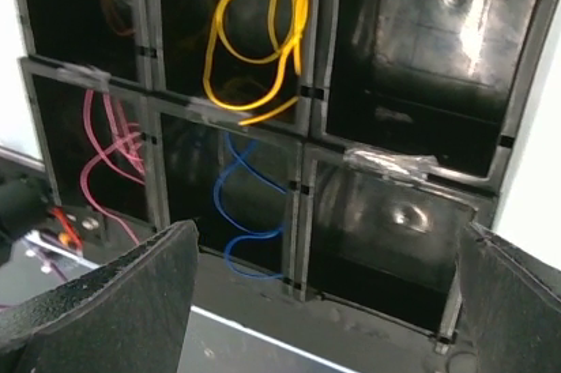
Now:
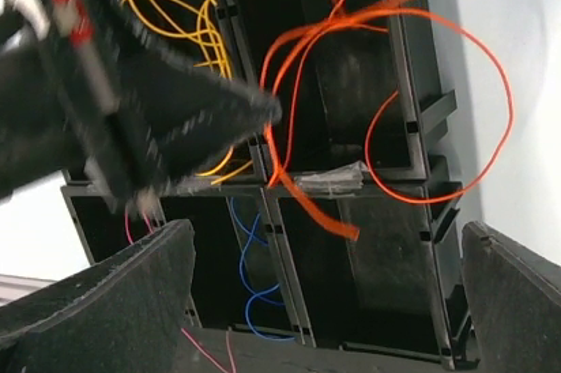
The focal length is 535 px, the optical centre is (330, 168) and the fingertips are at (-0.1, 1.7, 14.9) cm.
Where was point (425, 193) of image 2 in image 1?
[491, 206]
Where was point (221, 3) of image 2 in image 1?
out of view
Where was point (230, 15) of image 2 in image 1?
out of view
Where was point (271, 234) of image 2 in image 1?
[293, 191]
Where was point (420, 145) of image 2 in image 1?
[505, 161]
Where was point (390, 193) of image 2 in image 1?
[452, 195]
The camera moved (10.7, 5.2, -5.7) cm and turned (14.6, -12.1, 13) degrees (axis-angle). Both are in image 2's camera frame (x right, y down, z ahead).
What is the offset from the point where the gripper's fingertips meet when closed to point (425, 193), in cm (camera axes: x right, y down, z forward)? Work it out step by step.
Match in image 1: (491, 206)
Lens distortion: small
Without the rotation = (491, 206) rotated by (-14.6, 12.1, -13) degrees = (657, 301)
Parallax in x = 657 - 425 = 232 px
Pixels from centre = 657 - 330 = 327 px
Depth = (focal length * move right - pixels from centre * move ahead) / parallax = (535 * 10.7 - 327 * (-5.7)) / 232 = (5724.5 - (-1863.9)) / 232 = 7588.4 / 232 = 32.7 cm
Right of the camera = (x - centre x) * depth / focal length = (425 - 330) * 32.7 / 535 = 5.8 cm
Down from the camera = (y - centre y) * depth / focal length = (193 - 168) * 32.7 / 535 = 1.5 cm
Offset = (right, down, depth) - fingertips = (5.8, 1.5, 32.7) - (-0.1, 1.7, 14.9) = (5.9, -0.2, 17.8) cm
Between the fingers? no
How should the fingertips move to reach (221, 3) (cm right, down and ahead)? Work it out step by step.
Match in image 1: out of view, so can't triangulate
Depth ≈ 35.1 cm
Right of the camera = (x - centre x) * depth / focal length = (221 - 330) * 35.1 / 535 = -7.2 cm
Down from the camera = (y - centre y) * depth / focal length = (3 - 168) * 35.1 / 535 = -10.8 cm
Offset = (right, down, depth) - fingertips = (-7.2, -10.8, 35.1) - (-0.1, 1.7, 14.9) = (-7.1, -12.5, 20.2) cm
Between the fingers? no
